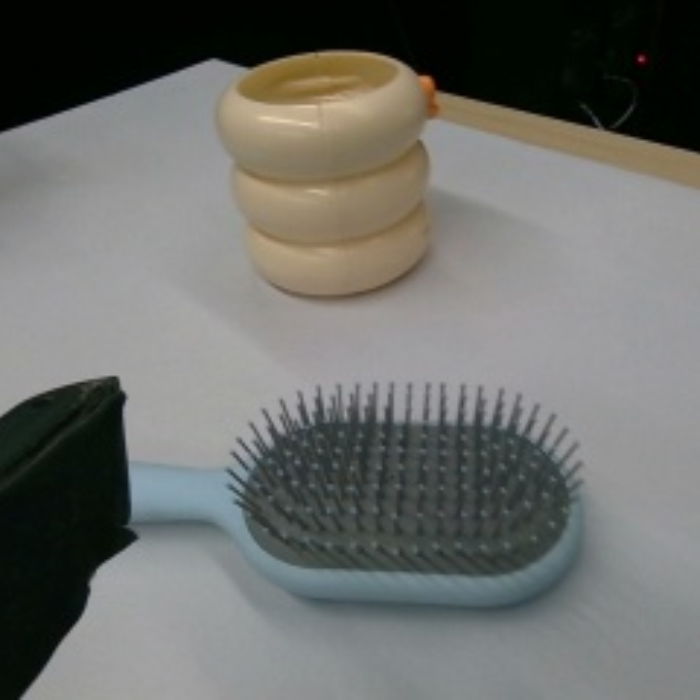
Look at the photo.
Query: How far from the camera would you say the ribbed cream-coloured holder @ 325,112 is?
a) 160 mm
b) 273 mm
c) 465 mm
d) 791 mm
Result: b
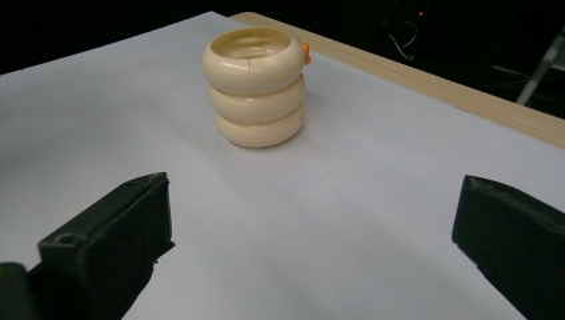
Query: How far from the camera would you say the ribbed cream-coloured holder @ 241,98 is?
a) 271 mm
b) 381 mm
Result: a
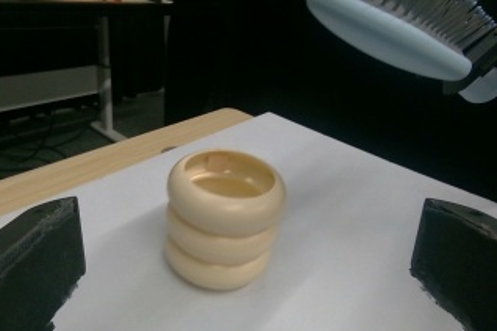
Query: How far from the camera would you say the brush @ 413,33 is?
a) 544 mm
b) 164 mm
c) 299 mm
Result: b
